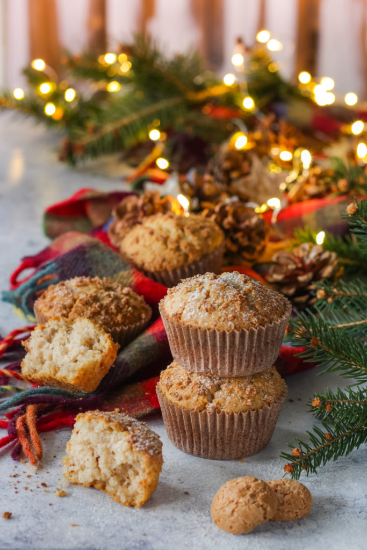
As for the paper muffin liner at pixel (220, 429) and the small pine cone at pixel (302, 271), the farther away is the small pine cone.
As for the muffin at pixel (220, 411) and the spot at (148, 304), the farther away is the spot at (148, 304).
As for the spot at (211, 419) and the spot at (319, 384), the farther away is the spot at (319, 384).
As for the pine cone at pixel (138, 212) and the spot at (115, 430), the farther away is the pine cone at pixel (138, 212).
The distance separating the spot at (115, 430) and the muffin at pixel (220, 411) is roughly 6.0 cm.
